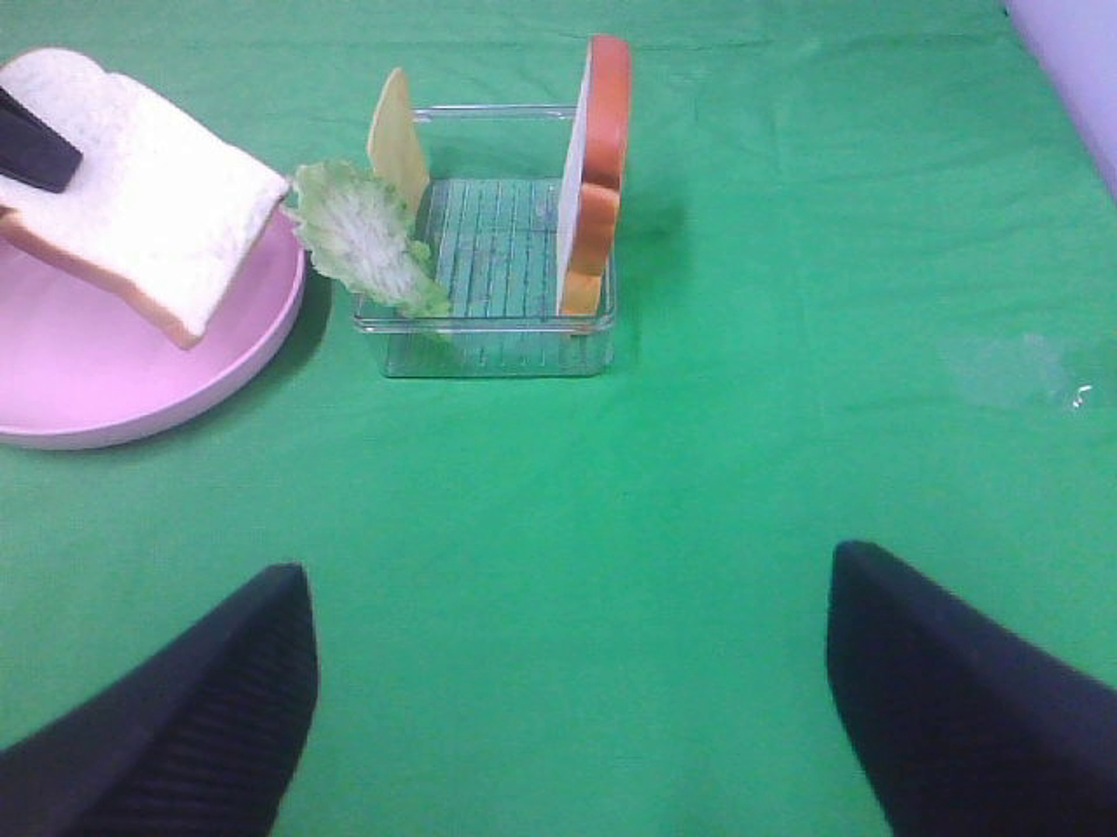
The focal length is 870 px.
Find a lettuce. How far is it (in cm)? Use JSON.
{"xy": [351, 217], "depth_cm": 44.6}
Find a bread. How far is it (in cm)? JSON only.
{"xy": [164, 208], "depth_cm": 41.0}
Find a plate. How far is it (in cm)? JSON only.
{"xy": [91, 375], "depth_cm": 46.0}
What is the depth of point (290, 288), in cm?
49.0
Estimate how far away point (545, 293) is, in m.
0.50
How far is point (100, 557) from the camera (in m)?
0.40
